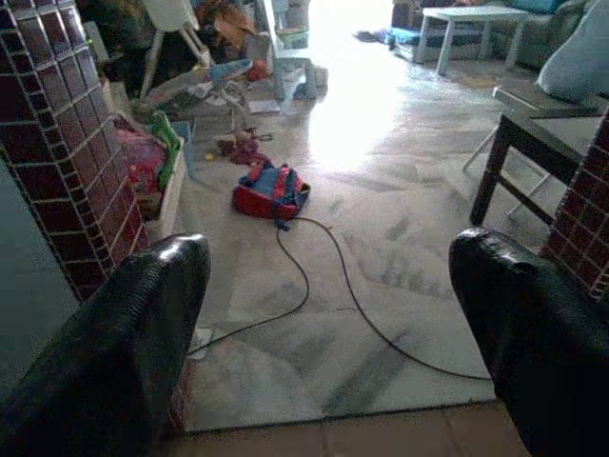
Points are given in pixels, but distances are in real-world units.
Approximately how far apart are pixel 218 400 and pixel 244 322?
21.2 centimetres

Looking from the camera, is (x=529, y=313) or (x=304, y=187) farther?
(x=304, y=187)

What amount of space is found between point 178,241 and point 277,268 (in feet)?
3.621

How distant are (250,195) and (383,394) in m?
0.791

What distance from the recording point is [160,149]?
0.902m

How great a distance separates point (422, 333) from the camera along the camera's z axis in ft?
3.251

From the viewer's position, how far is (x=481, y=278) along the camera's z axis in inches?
3.28

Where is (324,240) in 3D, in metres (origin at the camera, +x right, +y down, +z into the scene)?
(0.057, 0.030, 1.290)

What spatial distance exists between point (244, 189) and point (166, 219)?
1.916ft

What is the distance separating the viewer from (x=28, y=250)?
1.619 feet

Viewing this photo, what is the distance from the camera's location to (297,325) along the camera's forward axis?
1.017m

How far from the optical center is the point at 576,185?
2.341ft

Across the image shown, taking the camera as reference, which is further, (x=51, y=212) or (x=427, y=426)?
(x=427, y=426)

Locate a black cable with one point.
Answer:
[355,305]

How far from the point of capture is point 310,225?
1359 millimetres

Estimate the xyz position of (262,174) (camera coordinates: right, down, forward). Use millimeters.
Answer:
(-187, -232, 1588)

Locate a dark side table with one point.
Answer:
(535, 149)

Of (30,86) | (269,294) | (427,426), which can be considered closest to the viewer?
(30,86)

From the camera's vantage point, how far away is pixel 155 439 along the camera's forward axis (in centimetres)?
7.2
